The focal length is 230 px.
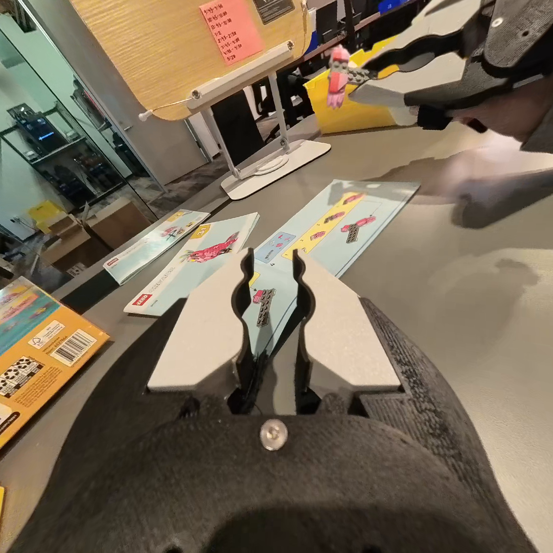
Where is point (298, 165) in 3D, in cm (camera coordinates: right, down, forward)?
(4.3, -21.5, 44.8)

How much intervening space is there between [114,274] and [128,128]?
13.513ft

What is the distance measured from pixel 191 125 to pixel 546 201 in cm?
434.5

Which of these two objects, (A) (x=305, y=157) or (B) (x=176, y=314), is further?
(A) (x=305, y=157)

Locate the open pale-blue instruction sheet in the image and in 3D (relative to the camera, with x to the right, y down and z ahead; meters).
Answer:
(356,221), at (0.092, -0.064, 0.269)

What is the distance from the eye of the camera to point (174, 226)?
1.518ft

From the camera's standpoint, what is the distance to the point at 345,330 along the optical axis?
0.080 meters

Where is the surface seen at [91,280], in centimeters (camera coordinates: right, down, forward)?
(-34.5, 0.7, 43.2)

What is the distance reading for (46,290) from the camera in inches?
102.34

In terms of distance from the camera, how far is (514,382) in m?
0.125

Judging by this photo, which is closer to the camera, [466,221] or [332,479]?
[332,479]

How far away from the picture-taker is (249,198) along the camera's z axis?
433 mm

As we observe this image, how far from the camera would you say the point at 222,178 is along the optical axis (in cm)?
58.7

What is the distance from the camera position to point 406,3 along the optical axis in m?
2.597

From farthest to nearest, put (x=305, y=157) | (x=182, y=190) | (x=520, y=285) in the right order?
(x=182, y=190) > (x=305, y=157) > (x=520, y=285)

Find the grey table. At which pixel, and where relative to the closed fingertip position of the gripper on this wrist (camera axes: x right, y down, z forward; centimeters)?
(448, 299), offset (12.5, 3.2, 1.7)

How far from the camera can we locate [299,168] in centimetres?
44.7

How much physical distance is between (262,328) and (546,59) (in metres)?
0.269

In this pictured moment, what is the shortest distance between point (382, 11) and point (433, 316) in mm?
4363
